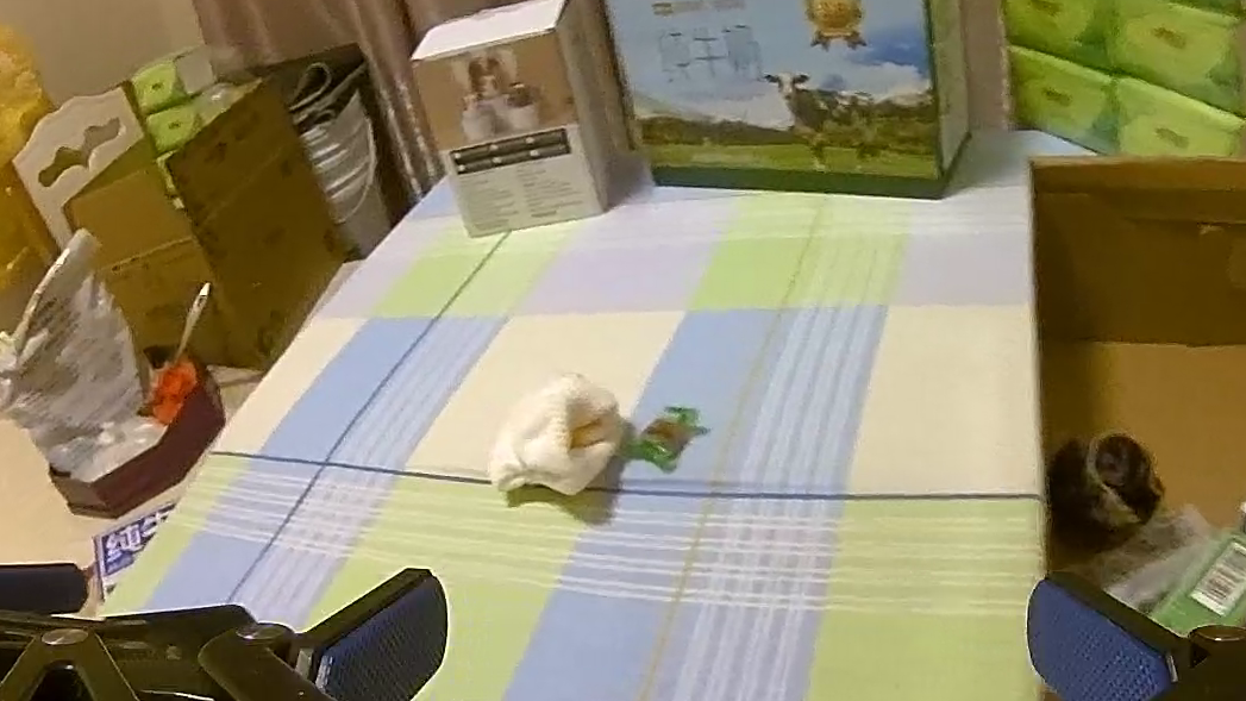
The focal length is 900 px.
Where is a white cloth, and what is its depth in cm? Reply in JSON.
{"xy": [558, 442], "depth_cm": 49.2}
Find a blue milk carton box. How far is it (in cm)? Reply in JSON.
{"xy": [796, 60], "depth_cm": 69.1}
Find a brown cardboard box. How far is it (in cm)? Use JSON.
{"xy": [1166, 264], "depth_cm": 49.0}
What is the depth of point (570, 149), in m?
0.765
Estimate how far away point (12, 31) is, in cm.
121.0
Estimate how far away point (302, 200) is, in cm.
149.9
